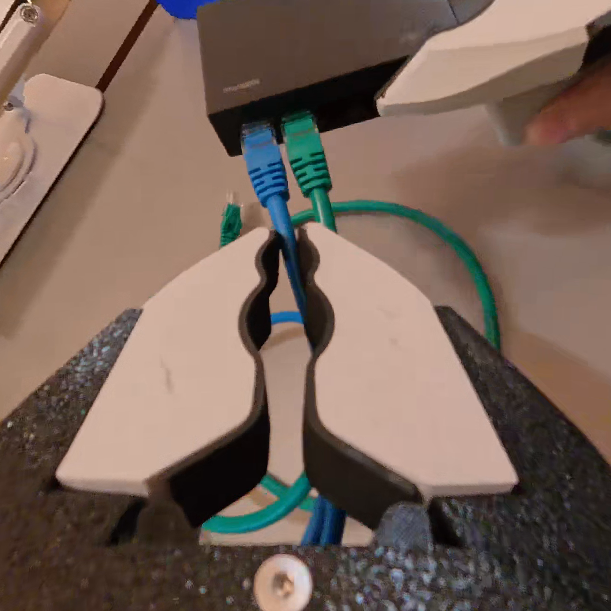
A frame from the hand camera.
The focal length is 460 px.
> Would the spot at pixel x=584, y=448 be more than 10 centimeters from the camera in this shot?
nope
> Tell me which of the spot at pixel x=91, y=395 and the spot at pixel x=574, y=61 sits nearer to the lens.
the spot at pixel x=91, y=395
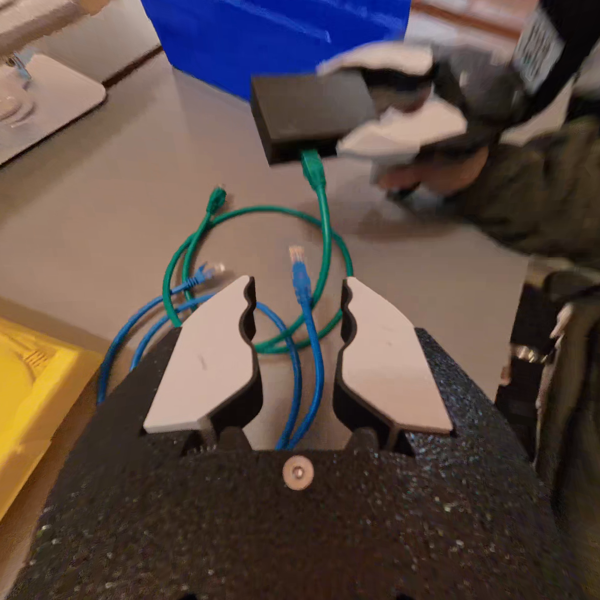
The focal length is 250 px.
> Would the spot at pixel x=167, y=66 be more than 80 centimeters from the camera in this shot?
nope
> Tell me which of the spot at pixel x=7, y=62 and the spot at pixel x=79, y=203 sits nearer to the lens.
the spot at pixel x=79, y=203
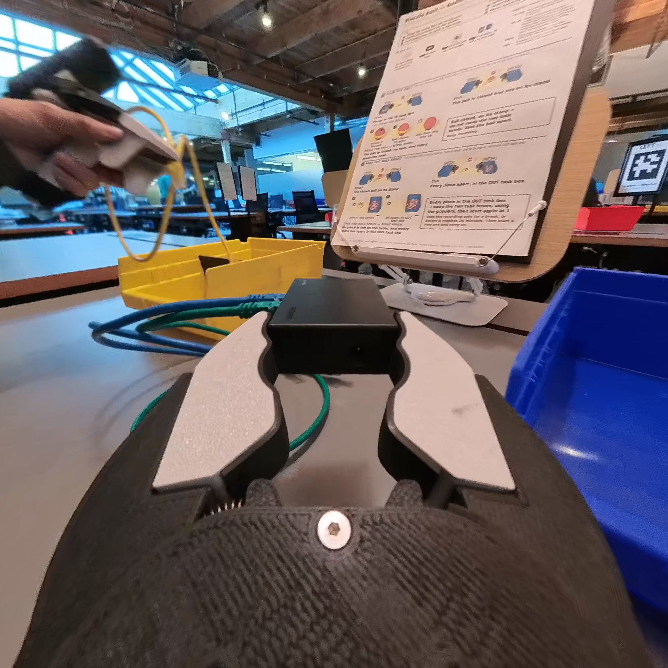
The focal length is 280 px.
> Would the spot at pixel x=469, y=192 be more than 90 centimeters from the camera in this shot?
nope
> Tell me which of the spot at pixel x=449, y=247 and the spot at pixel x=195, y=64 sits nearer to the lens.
the spot at pixel x=449, y=247
